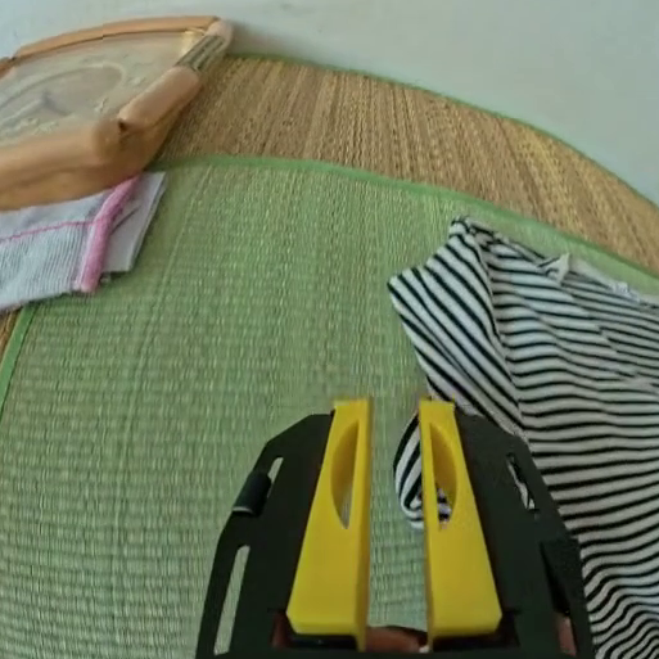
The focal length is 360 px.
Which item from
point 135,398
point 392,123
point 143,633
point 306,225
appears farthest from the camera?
point 392,123

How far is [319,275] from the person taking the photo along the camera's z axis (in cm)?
31.9

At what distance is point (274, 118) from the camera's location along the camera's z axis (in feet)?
1.48

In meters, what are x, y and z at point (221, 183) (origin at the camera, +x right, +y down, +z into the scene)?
(-0.113, -0.153, 0.365)

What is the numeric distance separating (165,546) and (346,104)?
0.57 m

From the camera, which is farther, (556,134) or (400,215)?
(556,134)

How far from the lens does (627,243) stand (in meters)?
0.51

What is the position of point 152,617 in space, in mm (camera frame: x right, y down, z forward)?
(-121, 166, 166)

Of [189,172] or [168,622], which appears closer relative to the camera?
[168,622]

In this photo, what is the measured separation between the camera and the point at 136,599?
170mm

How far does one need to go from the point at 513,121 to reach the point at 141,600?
89.5cm

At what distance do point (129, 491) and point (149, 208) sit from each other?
245 millimetres

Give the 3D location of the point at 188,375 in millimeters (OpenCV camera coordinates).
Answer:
(-102, 29, 254)

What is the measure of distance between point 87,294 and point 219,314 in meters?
0.12

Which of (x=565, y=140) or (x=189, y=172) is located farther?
(x=565, y=140)

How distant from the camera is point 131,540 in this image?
7.46 inches

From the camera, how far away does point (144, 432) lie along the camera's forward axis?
0.747 feet

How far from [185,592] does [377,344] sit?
22.7 cm

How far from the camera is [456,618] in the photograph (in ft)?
0.16

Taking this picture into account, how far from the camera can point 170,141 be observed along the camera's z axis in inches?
15.60

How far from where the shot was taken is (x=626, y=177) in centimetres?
68.0

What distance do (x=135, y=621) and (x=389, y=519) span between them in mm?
185

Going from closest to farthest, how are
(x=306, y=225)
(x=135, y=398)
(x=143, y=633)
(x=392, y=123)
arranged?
(x=143, y=633) → (x=135, y=398) → (x=306, y=225) → (x=392, y=123)
